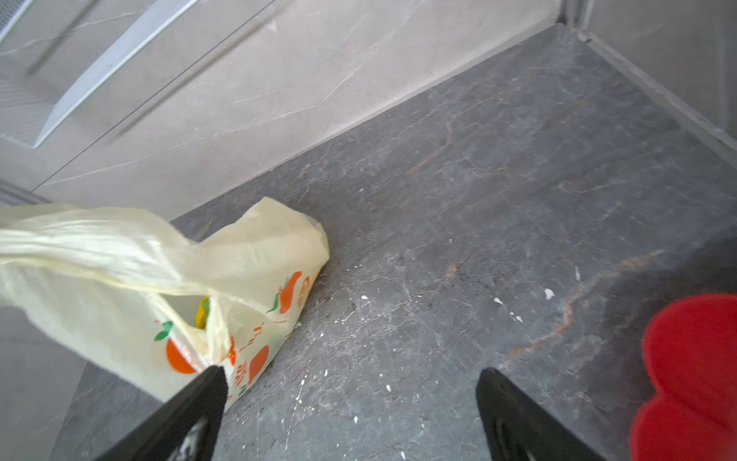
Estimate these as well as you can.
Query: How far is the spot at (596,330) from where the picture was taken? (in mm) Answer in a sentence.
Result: From the viewpoint of this photo, the spot at (596,330) is 238 millimeters away.
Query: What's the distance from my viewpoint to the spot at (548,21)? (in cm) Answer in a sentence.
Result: Relative to the camera, the spot at (548,21) sits at a depth of 44.5 centimeters.
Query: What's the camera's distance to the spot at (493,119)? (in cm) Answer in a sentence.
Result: The range from the camera to the spot at (493,119) is 39.0 centimeters.
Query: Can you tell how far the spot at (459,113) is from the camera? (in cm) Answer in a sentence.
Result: Looking through the camera, the spot at (459,113) is about 42.5 centimeters away.
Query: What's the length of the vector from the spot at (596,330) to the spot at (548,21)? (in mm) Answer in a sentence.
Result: Taking depth into account, the spot at (596,330) and the spot at (548,21) are 485 millimeters apart.
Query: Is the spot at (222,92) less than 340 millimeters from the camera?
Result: No
